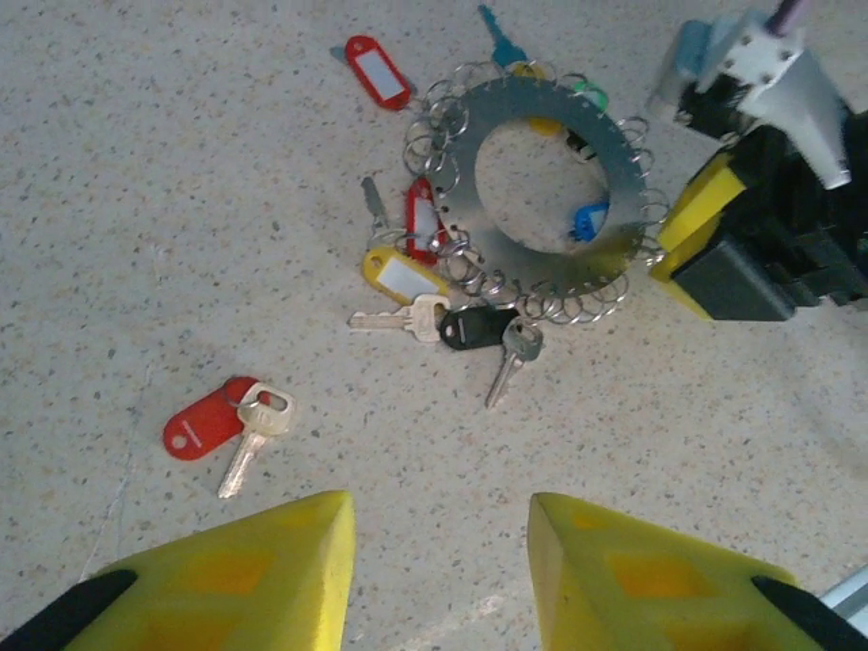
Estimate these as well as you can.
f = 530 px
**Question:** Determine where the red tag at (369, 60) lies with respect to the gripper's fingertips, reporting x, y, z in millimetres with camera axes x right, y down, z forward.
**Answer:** (-38, -185, 207)

